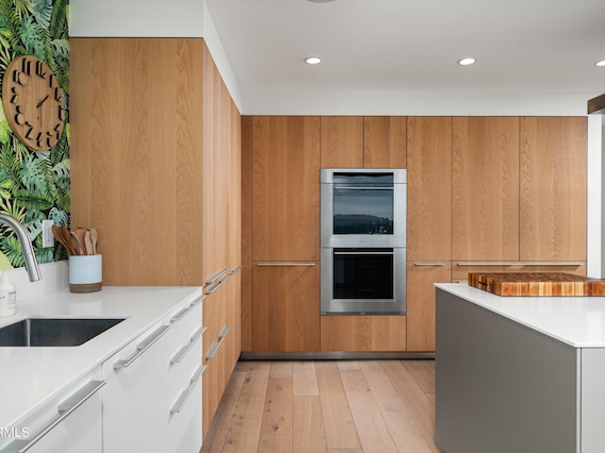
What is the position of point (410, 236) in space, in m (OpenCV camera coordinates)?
(0.99, 0.09, 3.89)

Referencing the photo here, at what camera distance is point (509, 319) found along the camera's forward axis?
161 centimetres

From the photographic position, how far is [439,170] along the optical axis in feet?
12.8

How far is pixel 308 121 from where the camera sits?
152 inches

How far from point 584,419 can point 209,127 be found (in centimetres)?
203

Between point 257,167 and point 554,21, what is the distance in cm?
241

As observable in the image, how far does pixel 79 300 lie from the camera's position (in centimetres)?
177

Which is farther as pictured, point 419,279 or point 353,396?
point 419,279

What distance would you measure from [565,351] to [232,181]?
2.48 meters

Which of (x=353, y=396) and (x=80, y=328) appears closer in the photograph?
(x=80, y=328)

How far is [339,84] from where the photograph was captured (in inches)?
145

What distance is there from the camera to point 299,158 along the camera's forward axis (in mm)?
3856

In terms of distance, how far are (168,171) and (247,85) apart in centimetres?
185

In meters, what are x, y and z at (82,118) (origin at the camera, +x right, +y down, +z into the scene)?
(-1.12, -0.55, 2.13)

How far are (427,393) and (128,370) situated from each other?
8.31 ft

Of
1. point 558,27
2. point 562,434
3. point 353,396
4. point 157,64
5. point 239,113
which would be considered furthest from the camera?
point 239,113

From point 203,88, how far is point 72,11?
2.57 feet

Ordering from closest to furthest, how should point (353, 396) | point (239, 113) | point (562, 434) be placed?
point (562, 434) → point (353, 396) → point (239, 113)

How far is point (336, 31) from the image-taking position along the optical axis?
8.67 feet

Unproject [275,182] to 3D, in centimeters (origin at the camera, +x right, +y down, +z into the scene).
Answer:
(-25, -40, 385)

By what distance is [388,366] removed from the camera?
3.79 meters

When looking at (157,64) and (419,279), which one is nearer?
(157,64)

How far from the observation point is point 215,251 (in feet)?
8.25
